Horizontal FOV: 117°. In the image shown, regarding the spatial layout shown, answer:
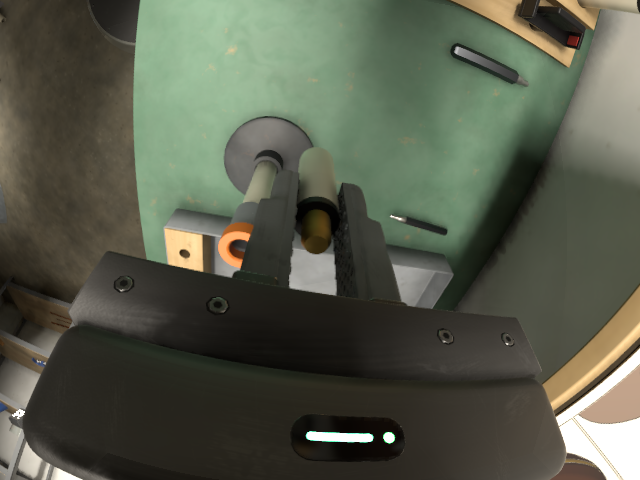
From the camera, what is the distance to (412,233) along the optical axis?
1.554 feet

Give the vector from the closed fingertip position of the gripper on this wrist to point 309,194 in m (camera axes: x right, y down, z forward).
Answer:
(-0.003, 0.003, -0.020)

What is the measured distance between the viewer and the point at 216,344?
5.2 cm

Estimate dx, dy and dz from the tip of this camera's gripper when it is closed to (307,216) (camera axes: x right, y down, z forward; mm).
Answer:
(-3, 12, -25)

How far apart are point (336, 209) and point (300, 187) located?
0.023m

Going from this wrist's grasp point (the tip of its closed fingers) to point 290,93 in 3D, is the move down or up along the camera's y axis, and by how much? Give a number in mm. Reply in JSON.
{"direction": "up", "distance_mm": 153}

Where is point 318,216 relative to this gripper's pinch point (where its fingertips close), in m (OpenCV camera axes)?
(0.001, 0.013, -0.026)

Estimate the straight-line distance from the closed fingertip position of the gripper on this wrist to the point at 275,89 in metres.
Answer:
0.254

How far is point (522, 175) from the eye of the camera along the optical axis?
40.8 centimetres

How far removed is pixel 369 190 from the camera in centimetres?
42.9

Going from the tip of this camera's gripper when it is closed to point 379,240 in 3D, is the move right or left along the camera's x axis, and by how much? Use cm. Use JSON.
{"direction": "right", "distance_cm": 2.4}

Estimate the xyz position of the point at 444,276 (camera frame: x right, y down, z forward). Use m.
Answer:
(0.204, 0.060, 0.485)

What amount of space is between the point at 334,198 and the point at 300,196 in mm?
15

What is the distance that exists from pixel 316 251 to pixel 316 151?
0.238ft

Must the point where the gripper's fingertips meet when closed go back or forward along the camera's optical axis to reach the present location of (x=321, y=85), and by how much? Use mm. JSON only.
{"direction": "forward", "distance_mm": 191}

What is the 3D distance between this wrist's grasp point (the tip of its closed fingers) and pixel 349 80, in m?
0.253

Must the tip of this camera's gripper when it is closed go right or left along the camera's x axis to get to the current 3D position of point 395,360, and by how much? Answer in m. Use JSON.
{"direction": "right", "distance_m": 0.017}

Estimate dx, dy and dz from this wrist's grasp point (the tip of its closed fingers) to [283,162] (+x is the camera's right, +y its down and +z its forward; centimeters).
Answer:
(-4.4, -7.6, 23.8)

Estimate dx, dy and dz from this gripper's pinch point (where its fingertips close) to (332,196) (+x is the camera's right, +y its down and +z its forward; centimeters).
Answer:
(0.7, 0.3, -1.6)

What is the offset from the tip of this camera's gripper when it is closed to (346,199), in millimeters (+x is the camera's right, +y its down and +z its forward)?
(13, 5, -18)
